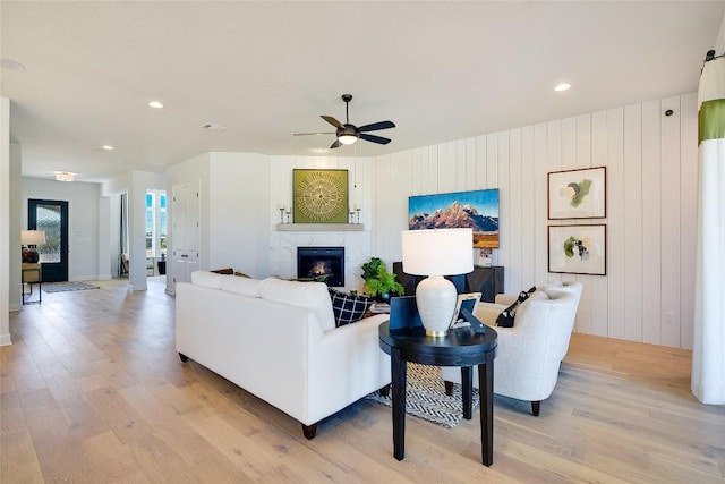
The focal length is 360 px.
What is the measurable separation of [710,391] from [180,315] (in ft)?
13.9

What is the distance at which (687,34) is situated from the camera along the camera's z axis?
104 inches

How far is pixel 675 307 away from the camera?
386 cm

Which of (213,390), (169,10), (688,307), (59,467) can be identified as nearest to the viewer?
(59,467)

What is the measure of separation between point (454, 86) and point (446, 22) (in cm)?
112

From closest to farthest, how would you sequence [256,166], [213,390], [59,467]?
[59,467]
[213,390]
[256,166]

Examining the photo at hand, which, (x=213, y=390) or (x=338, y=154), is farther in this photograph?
(x=338, y=154)

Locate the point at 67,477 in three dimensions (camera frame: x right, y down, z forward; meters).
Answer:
(-1.47, 1.18, 1.79)

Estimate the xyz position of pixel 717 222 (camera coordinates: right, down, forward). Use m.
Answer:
(2.49, -0.13, 2.51)

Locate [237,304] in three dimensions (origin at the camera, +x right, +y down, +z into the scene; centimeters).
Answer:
(-90, 45, 259)

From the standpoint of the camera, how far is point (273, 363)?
89.4 inches

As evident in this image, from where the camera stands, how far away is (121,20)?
2463 mm

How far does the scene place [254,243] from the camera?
6.43 m

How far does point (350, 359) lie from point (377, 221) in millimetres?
4427

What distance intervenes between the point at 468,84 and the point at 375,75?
946 mm

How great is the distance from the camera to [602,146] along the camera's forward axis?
4.26 metres

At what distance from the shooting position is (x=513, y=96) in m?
3.81

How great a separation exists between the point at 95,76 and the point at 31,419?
287cm

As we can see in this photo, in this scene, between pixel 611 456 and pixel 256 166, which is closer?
pixel 611 456

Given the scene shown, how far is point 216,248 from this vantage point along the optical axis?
20.4 ft

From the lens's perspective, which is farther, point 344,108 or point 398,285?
point 398,285

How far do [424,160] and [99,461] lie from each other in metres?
5.32

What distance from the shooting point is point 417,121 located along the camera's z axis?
181 inches
